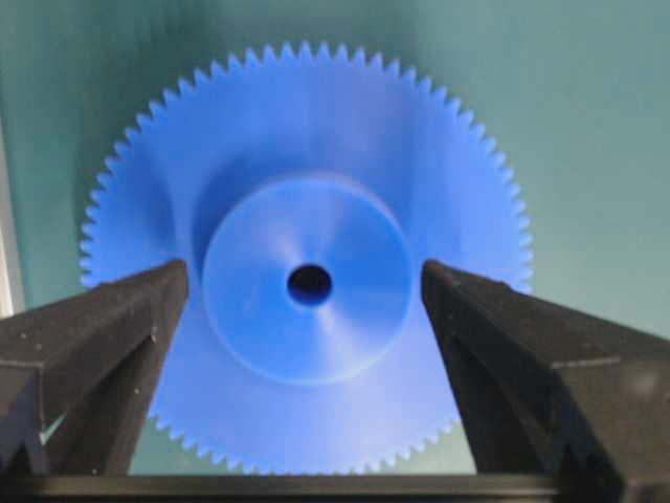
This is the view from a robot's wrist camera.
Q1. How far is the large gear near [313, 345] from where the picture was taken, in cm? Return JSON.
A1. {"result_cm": 16.8}

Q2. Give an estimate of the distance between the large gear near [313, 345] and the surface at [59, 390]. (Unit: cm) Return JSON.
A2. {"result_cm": 8.1}

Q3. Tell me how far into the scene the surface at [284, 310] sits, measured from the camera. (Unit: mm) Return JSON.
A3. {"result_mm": 166}

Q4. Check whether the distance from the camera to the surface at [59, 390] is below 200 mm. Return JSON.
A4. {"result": true}

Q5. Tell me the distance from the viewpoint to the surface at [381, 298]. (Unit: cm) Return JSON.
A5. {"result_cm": 16.7}

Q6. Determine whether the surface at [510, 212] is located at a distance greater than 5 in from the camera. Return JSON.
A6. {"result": true}

